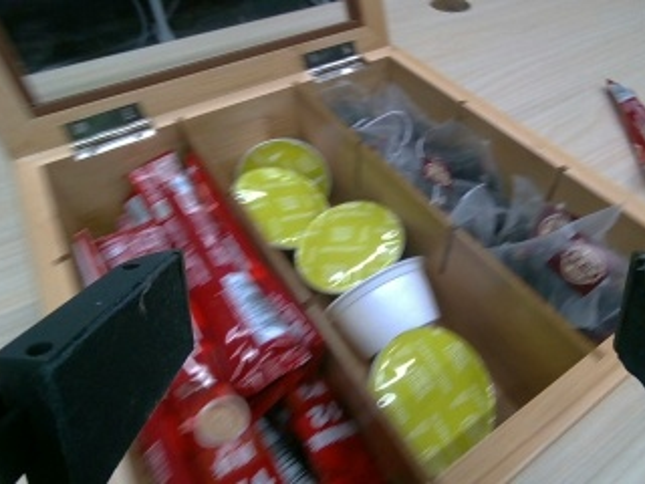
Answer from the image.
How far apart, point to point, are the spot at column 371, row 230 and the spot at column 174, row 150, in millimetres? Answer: 117 millimetres.
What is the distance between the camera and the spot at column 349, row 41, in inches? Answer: 11 inches.
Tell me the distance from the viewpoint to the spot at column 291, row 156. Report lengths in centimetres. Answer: 25 centimetres.
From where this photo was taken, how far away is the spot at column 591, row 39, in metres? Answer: 0.45 metres.
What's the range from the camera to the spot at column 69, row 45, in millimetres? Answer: 1882 millimetres.
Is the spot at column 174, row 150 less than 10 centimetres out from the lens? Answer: No.
